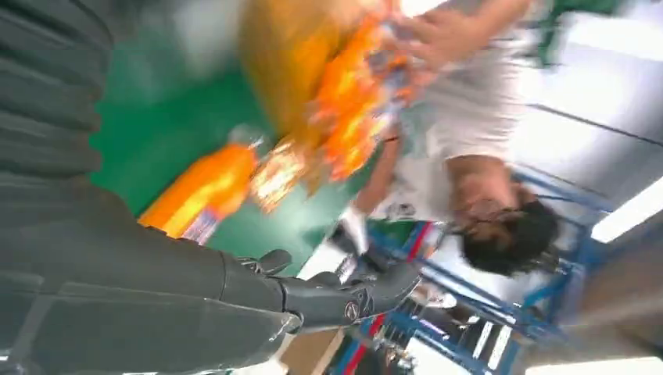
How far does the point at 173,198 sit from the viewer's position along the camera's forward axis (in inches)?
15.24

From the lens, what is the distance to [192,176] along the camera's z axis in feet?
1.31

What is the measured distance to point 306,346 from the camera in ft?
3.71

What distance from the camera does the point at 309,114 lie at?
56.3cm

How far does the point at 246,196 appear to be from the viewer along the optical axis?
536 mm

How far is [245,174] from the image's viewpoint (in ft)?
1.43

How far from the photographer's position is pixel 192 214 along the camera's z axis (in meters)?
0.40
